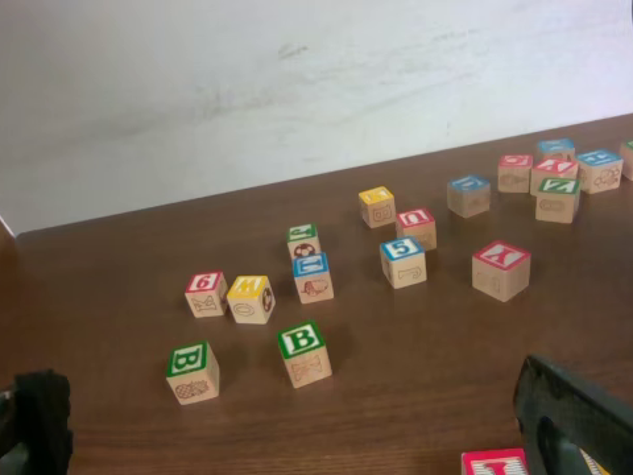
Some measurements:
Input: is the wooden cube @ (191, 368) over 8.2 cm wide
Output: no
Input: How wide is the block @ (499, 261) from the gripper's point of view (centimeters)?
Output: 4.6 cm
